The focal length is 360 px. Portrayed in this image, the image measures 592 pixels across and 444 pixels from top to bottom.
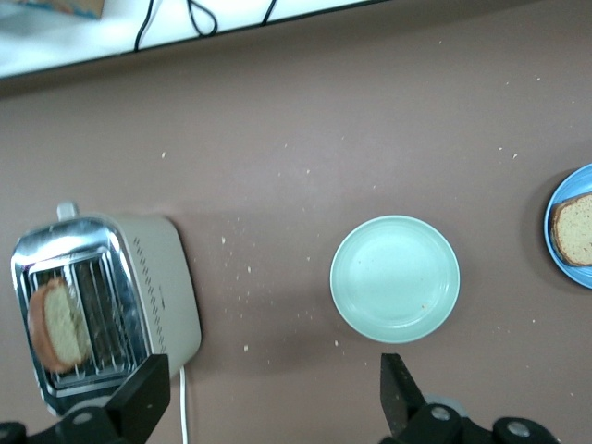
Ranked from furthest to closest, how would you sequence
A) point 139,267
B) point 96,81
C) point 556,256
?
1. point 96,81
2. point 556,256
3. point 139,267

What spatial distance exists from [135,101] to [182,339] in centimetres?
40.3

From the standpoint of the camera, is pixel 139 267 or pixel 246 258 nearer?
pixel 139 267

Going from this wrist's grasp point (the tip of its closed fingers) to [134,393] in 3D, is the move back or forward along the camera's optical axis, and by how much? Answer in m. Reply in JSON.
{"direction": "back", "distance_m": 0.046}

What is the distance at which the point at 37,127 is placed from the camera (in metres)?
0.624

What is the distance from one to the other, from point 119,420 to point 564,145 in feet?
2.184

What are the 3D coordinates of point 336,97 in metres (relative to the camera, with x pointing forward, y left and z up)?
(0.578, -0.060, 0.208)

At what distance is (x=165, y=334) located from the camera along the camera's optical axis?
18.58 inches

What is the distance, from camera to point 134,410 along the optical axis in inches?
4.65

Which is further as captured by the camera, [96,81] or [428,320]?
[96,81]

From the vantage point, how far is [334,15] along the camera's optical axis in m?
0.576

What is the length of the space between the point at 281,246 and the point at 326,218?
87mm

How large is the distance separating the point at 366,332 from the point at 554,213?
0.334 m

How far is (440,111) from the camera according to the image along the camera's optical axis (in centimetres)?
56.4

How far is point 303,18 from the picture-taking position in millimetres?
581

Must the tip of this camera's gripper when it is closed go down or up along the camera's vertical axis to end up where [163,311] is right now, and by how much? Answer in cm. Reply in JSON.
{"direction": "down", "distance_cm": 5.3}

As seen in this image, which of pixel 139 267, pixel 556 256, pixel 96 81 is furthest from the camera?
pixel 96 81

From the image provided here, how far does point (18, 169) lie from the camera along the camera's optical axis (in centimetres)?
62.9

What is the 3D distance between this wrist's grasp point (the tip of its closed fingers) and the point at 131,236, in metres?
0.359

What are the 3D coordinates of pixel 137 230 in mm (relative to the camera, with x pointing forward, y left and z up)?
(476, 215, -6)

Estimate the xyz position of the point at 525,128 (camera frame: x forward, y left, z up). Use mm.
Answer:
(553, -353, 152)

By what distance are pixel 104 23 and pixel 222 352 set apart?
0.582 metres

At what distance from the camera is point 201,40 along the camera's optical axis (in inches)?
23.43

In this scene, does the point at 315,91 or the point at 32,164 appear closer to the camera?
the point at 315,91

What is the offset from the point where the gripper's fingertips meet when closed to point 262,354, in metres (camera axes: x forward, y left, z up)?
(0.434, 0.051, -0.153)

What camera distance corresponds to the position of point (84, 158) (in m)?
0.618

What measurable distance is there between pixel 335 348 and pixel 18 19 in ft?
2.476
